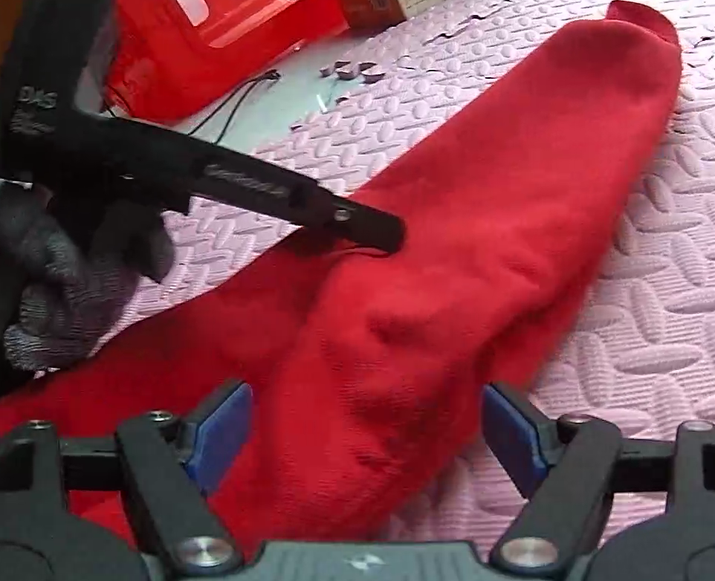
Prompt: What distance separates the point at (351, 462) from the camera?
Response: 17.0 centimetres

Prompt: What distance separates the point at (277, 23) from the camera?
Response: 73.2 centimetres

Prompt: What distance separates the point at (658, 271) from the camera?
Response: 21.7 centimetres

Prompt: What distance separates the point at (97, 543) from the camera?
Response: 5.4 centimetres

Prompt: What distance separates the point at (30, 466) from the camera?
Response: 7.7 centimetres

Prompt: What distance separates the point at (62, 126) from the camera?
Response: 18.1 centimetres

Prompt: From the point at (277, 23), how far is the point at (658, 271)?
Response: 68.7 centimetres

